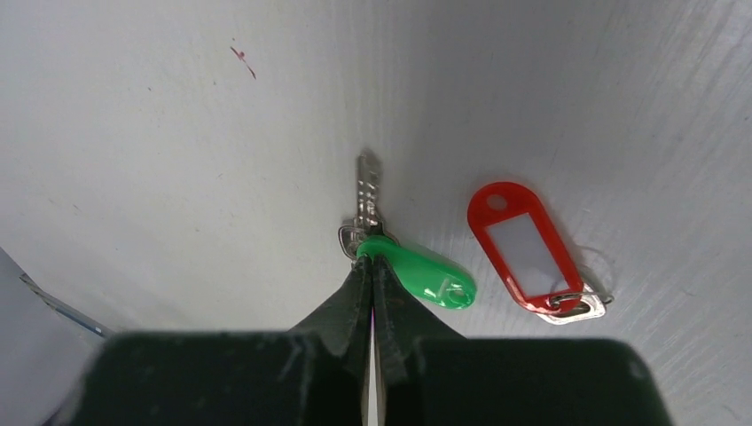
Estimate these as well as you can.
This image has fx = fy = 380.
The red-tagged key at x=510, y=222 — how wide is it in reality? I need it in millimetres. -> That'd be about 22 millimetres.
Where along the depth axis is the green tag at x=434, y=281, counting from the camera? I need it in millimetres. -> Approximately 143 millimetres.
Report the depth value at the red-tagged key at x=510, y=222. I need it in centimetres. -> It's 11.4 centimetres away.
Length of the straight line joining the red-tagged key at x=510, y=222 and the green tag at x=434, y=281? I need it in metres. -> Around 0.041 metres.
